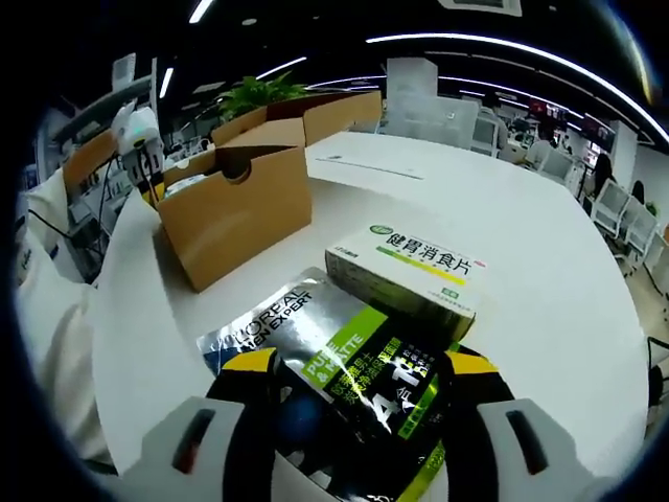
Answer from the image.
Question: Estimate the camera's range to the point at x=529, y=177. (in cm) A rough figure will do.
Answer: Estimated at 53 centimetres.

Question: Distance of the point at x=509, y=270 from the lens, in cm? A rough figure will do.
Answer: Around 18 centimetres.

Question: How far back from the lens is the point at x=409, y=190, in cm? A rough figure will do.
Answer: It's about 34 centimetres away.

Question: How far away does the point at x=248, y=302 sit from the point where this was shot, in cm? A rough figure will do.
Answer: It's 16 centimetres away.

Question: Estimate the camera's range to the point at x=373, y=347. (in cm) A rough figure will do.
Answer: It's 12 centimetres away.

